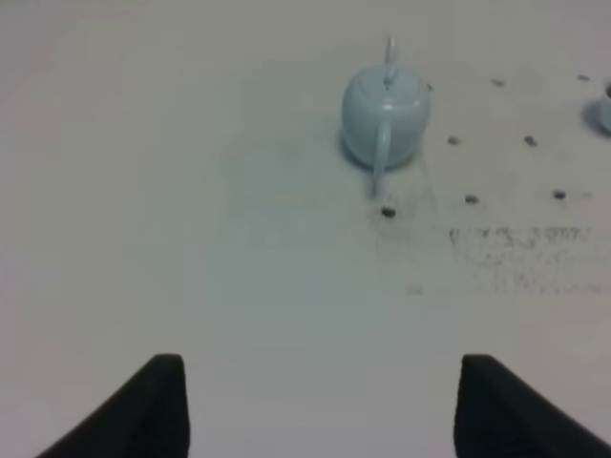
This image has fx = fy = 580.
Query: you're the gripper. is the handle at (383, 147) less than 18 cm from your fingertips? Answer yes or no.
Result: no
